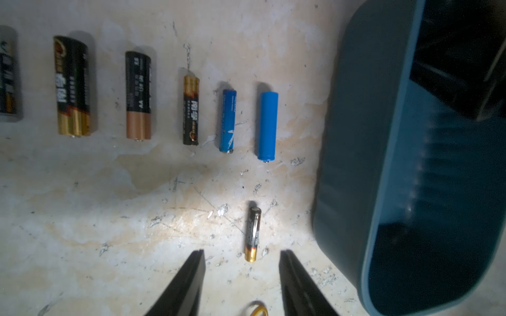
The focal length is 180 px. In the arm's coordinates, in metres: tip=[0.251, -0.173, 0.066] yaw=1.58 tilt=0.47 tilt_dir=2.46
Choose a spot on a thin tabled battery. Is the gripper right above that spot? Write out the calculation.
Thin tabled battery: at (253, 233)
Spot straight below the gripper: (226, 215)
Error right in the image ~ 0.021 m
Error up in the image ~ -0.013 m
Image right, in the arm's axes = (cos(yaw), sin(yaw)) = (cos(1.58), sin(1.58)) = (-0.009, 1.000)
Image up, in the arm's axes = (-sin(yaw), cos(yaw)) = (-1.000, -0.009)
Move = error right * image right + error up * image up = 0.021 * (-0.009, 1.000) + (-0.013) * (-1.000, -0.009) = (0.013, 0.021) m
Goal = tip + move = (0.251, -0.173) + (0.013, 0.021) = (0.264, -0.152) m
Distance to move = sqrt(0.013**2 + 0.021**2) = 0.025 m
Lined up (within 0.02 m)? 0.025 >= 0.02, so no
